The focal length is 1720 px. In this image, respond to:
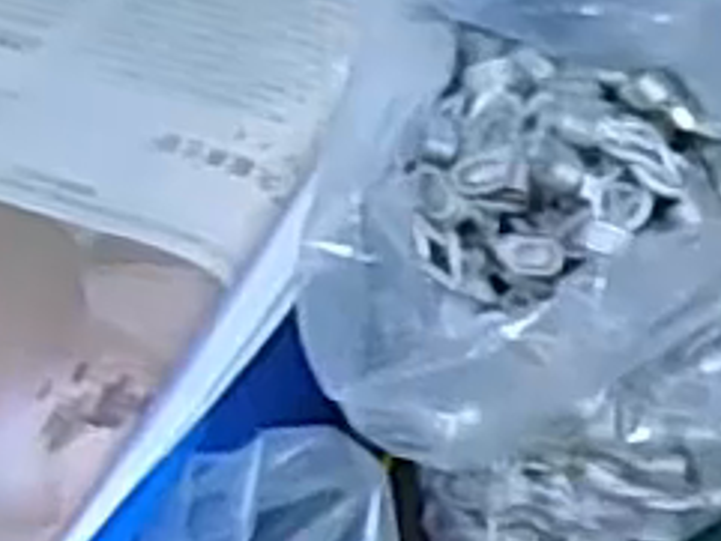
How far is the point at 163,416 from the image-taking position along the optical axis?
41.8cm

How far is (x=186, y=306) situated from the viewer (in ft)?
1.408

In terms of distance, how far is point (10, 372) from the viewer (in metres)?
0.423

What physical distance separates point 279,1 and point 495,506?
0.149 meters

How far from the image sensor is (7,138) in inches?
18.60

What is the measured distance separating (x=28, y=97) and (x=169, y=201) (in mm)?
59

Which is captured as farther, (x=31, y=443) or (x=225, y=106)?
(x=225, y=106)

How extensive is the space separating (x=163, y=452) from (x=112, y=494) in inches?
0.64

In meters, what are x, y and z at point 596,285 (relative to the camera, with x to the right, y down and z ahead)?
(0.058, 0.004, 0.416)

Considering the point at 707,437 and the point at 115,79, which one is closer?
the point at 707,437

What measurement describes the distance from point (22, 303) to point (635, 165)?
0.156m

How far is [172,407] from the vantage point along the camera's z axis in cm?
42.1

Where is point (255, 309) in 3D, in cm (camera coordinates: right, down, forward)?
(-2.6, 1.0, 43.2)

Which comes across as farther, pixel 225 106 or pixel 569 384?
pixel 225 106

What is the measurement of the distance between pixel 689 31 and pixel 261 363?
0.134 meters

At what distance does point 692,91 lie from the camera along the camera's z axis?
0.420 metres

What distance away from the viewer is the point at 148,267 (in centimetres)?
43.5

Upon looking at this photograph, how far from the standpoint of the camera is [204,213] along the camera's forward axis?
44.1cm

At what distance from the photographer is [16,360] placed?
0.425m

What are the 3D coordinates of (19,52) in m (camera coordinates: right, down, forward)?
(-0.092, -0.059, 0.484)

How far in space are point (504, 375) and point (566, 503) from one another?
0.053 meters
